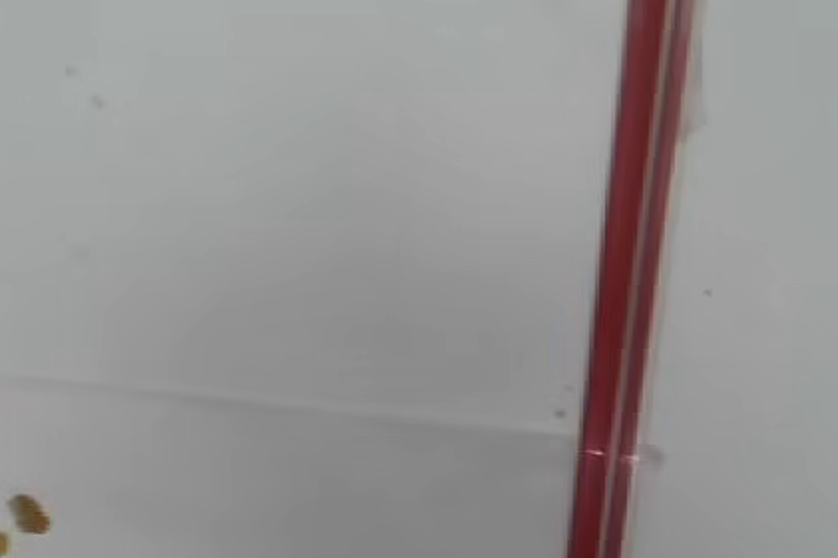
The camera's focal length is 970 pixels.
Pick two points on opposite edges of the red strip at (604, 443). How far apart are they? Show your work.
Physical size ~ 1.1 cm
Endpoints: (581, 441), (636, 447)
Size in the image = sqrt((636 - 581)**2 + (447 - 441)**2) = 55 px
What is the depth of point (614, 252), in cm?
17.5
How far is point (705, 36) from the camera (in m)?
0.164
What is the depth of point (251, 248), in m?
0.176
